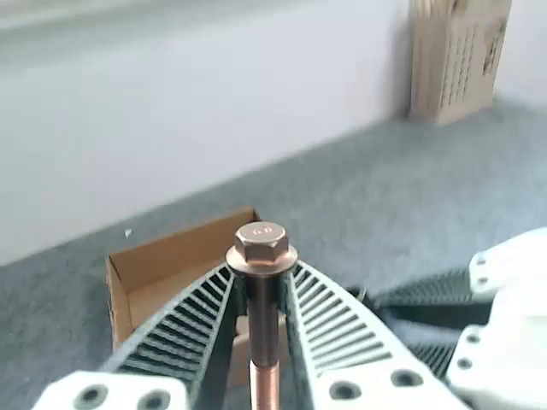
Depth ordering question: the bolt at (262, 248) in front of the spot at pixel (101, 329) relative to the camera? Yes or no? Yes
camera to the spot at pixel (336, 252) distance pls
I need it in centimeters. Around 41.9 centimetres
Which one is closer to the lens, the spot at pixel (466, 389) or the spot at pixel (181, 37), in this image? The spot at pixel (466, 389)
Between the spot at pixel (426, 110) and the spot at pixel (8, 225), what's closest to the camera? The spot at pixel (8, 225)
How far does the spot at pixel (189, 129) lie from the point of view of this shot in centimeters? Around 49.7 centimetres
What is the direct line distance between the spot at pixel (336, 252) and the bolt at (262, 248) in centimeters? Around 31.3 centimetres
